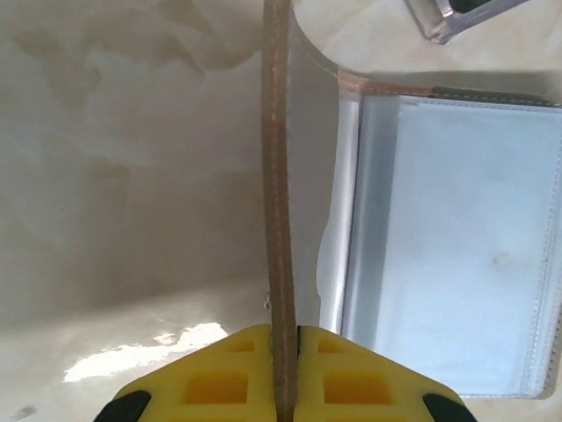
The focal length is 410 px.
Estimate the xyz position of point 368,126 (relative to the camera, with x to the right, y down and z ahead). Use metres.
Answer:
(0.026, -0.025, 0.119)

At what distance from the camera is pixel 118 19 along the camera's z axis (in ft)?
0.345

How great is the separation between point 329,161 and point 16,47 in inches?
3.40

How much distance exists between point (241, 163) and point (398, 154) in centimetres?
4.6

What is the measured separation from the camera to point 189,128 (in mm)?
115

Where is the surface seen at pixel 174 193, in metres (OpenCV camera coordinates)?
(-0.030, -0.005, 0.118)

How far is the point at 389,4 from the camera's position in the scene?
123 millimetres

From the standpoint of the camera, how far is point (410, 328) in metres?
0.128

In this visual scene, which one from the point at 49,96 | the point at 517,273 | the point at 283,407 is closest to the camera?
the point at 283,407

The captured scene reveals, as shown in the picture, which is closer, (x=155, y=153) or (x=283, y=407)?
(x=283, y=407)

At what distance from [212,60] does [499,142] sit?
0.283 ft

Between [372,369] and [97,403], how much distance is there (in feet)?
0.306

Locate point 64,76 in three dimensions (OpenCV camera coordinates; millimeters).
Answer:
(-56, -35, 105)

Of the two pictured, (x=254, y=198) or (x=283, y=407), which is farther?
(x=254, y=198)

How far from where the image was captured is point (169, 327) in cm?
12.5

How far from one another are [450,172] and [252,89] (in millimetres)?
63

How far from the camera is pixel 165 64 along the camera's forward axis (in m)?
0.110

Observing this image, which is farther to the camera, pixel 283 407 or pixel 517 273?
pixel 517 273

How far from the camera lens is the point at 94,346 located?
121 mm

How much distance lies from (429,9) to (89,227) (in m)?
0.121

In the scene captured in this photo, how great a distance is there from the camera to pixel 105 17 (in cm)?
10.4

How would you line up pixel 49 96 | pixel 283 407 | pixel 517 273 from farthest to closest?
pixel 517 273 → pixel 49 96 → pixel 283 407

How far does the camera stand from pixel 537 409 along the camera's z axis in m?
0.173
